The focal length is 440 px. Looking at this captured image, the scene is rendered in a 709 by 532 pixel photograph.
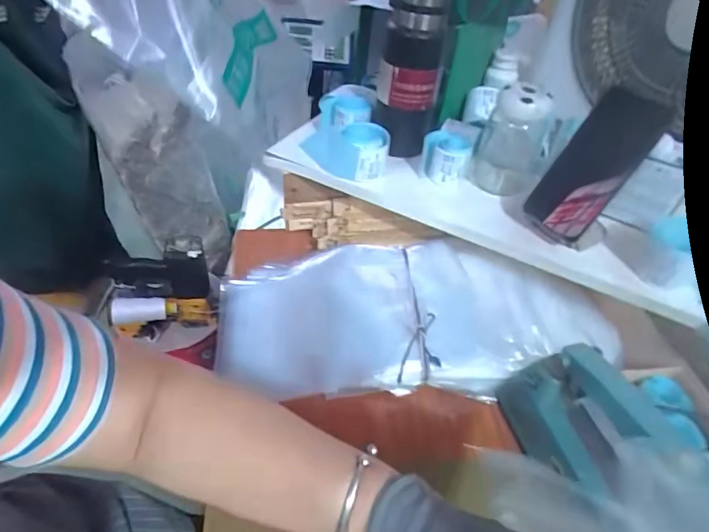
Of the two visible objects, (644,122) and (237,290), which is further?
(237,290)

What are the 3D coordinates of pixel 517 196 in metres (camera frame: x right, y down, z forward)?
(0.216, -0.092, 0.587)

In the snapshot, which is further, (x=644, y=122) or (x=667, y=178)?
(x=667, y=178)

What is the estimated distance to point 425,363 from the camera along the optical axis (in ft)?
1.626

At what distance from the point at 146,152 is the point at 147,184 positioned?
75 millimetres

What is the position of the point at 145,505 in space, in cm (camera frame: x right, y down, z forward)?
(-21.1, 24.2, 44.7)

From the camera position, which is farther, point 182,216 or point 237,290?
point 182,216

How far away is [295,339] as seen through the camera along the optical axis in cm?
52.4

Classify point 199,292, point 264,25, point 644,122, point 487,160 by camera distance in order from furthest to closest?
point 199,292, point 264,25, point 487,160, point 644,122

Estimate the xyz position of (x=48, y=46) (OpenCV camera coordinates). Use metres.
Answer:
(-0.530, -0.381, 0.767)

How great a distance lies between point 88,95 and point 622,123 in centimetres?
96.2

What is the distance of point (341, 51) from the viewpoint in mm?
1327

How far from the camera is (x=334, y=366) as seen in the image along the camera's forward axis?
495 mm

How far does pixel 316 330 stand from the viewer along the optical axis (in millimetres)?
526

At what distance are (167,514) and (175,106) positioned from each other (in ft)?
2.280

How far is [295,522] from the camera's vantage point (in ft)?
0.896

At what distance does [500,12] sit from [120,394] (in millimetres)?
633

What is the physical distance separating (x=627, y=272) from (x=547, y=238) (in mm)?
91

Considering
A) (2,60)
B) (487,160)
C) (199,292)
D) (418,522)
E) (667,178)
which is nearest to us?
(418,522)

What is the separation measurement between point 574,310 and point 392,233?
258 mm

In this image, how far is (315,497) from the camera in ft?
0.858

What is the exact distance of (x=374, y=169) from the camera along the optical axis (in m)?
0.572

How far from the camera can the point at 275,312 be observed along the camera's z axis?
558mm
